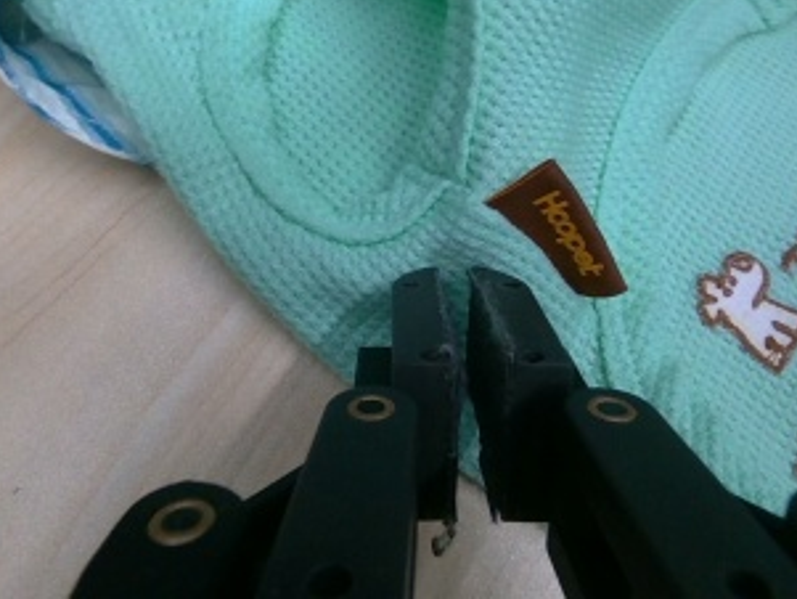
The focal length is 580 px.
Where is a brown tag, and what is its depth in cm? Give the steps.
Position in the image: (557, 229)
Edge pixels: (520, 180), (599, 296)
Span in the image = sqrt((599 - 520)**2 + (296 - 180)**2) = 140 px
Real span ~ 2.5 cm
Distance from the camera = focal length * real span / span in the image = 580 * 2.5 / 140 = 10.4 cm
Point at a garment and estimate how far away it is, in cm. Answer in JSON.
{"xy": [636, 123], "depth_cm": 11.8}
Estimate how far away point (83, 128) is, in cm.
9.9
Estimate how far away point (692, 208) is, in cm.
11.4
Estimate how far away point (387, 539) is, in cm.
5.1
